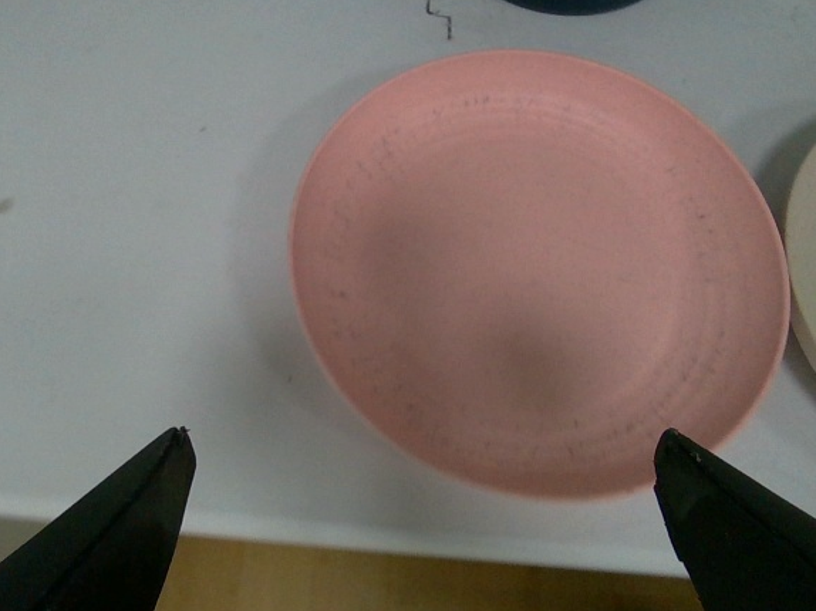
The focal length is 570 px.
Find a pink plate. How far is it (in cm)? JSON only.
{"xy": [539, 270], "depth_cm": 28.1}
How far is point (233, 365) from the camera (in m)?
0.268
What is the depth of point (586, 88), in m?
0.298
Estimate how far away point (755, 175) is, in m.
0.306
